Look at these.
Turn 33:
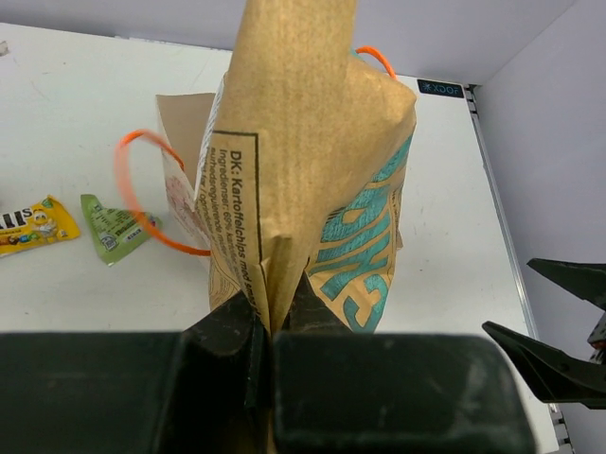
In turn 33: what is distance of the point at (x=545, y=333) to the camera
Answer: 66cm
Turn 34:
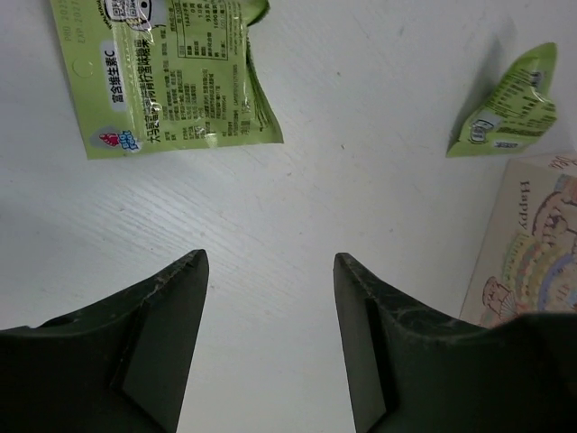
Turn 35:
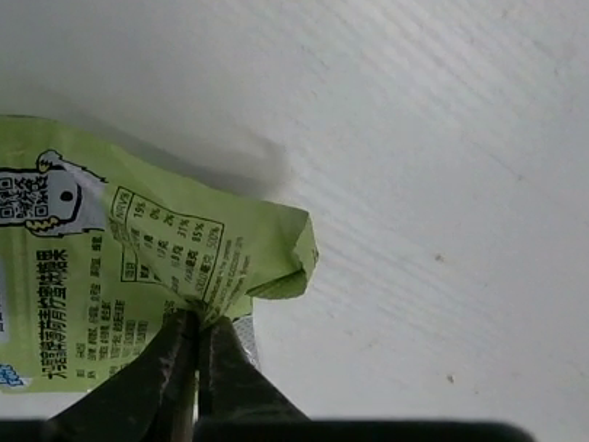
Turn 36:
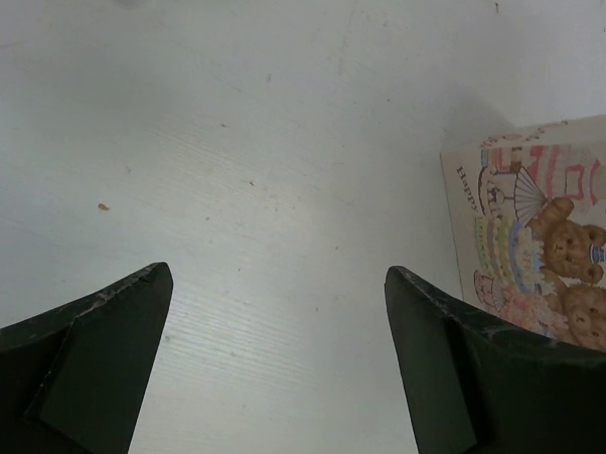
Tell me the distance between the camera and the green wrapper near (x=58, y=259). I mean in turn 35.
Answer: 13cm
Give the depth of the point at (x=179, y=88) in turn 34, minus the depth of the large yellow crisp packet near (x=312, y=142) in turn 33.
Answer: 9cm
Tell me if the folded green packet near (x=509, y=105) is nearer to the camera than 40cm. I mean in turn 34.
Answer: yes
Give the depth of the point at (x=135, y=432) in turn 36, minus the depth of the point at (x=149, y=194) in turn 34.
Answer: 9cm
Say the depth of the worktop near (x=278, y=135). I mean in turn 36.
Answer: 31cm
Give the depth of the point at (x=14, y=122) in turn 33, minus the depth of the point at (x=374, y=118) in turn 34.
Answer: 27cm
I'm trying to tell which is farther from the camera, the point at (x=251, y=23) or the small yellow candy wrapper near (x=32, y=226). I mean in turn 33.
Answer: the small yellow candy wrapper near (x=32, y=226)
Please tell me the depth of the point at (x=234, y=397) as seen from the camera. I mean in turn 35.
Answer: 9cm
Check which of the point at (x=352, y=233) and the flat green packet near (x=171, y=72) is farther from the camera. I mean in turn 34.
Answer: the point at (x=352, y=233)
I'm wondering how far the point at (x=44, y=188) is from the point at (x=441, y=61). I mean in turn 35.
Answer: 9cm
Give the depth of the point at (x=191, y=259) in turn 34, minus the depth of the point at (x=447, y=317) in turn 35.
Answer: -4cm
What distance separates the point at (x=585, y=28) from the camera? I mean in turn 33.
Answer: 60cm
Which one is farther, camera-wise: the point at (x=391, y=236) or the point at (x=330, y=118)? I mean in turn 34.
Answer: the point at (x=391, y=236)
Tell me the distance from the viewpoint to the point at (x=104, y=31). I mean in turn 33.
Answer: 59cm
